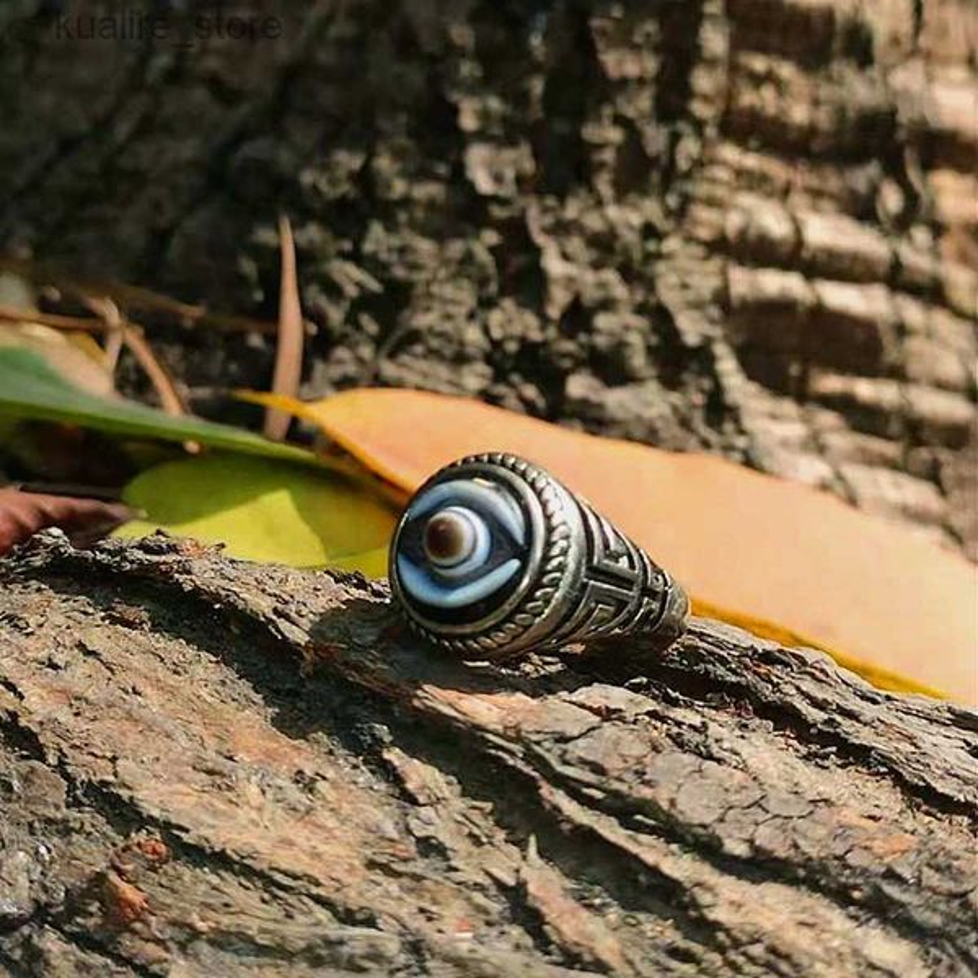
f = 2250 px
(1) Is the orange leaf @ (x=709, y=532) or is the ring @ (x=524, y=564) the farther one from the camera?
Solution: orange leaf
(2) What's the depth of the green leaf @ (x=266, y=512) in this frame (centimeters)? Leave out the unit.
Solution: 20.8
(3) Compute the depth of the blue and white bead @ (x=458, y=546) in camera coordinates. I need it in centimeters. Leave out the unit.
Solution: 16.6
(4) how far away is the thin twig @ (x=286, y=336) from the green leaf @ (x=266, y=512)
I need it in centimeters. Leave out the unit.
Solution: 3.7
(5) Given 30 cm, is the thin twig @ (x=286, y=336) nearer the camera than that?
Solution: Yep
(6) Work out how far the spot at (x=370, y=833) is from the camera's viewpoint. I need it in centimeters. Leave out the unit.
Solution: 15.6
